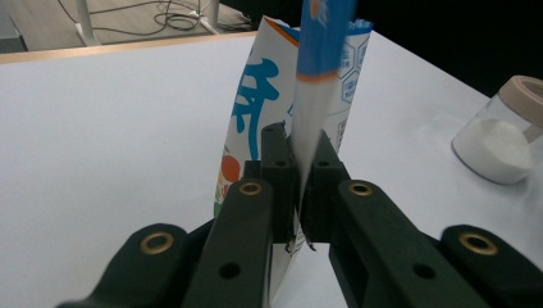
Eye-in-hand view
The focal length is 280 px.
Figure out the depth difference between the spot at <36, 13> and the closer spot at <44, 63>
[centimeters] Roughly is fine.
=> 123
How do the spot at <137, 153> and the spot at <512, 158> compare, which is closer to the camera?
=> spot at <137, 153>
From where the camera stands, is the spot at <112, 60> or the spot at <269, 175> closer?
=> spot at <269, 175>
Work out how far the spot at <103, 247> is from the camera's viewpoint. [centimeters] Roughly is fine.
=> 16
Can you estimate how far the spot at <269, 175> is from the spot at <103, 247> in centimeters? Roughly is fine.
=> 14
